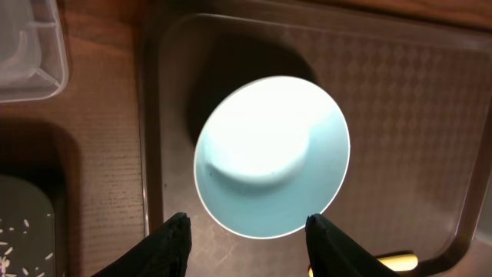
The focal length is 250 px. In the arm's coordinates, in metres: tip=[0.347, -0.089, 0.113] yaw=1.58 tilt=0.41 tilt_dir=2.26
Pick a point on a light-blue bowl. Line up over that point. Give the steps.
Light-blue bowl: pixel (272, 152)
Where the gripper would land: (204, 159)
Error right in the image ≈ 0.064 m
Error up in the image ≈ -0.005 m, after correcting for the viewing angle (in raw pixels, the point is above the landing spot)
Image right, in the arm's axes = (cos(yaw), sin(yaw)) = (cos(1.58), sin(1.58)) = (-0.009, 1.000)
Image up, in the arm's axes = (-sin(yaw), cos(yaw)) = (-1.000, -0.009)
Move = error right × image right + error up × image up = 0.064 × (-0.009, 1.000) + (-0.005) × (-1.000, -0.009) = (0.004, 0.064) m
Goal = tip + move = (0.347, -0.089) + (0.004, 0.064) = (0.351, -0.025) m
Length of the move = √(0.004² + 0.064²) = 0.064 m
Lined up before the move (within 0.02 m)? 0.064 ≥ 0.02, so no
